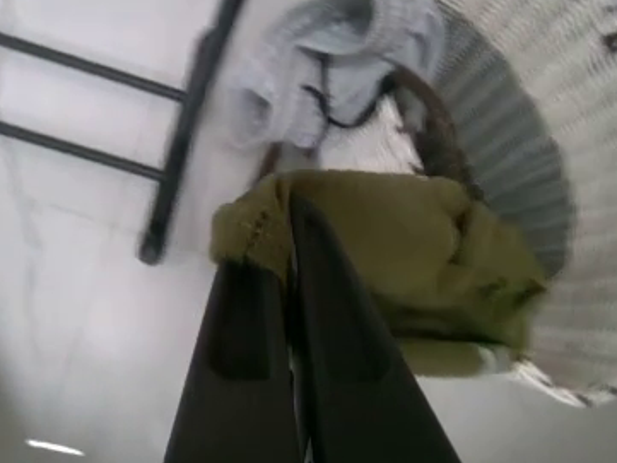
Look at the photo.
Q1. Which of these two is further from the camera: the point at (69, 310), the point at (248, 26)?
A1. the point at (248, 26)

Q2. How far away does the point at (171, 159) sit from the point where this was shot, in cm?
A2. 85.3 centimetres

Q3. what depth is the point at (82, 23) at
Measure in cm.
A3. 87.7 centimetres

Q4. Estimate depth: the point at (103, 359). Measure in cm.
A4. 77.6 centimetres

Q5. Report the point-to-point distance between the point at (103, 359) and the point at (248, 26). Measure in cm.
A5. 61.4 centimetres

Q6. How far does the camera sit from the point at (588, 135), in cm?
A6. 67.7 centimetres

Q7. What depth does the camera see the point at (517, 147) at, in cm?
A7. 76.9 centimetres

